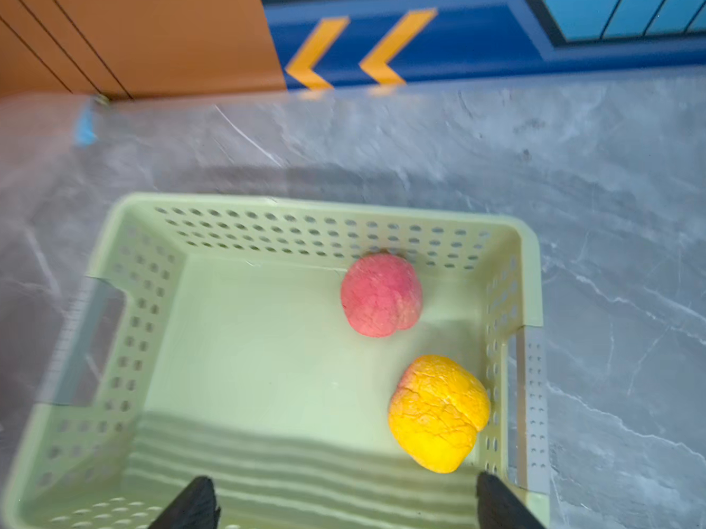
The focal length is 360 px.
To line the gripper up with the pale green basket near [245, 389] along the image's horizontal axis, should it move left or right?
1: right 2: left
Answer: 2
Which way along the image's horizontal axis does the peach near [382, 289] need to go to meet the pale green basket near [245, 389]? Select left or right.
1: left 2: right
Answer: 1
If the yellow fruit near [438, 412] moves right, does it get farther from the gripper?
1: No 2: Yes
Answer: 2
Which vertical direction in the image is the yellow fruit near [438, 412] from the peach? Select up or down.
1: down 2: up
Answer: 1
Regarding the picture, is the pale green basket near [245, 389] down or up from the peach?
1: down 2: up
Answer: 1
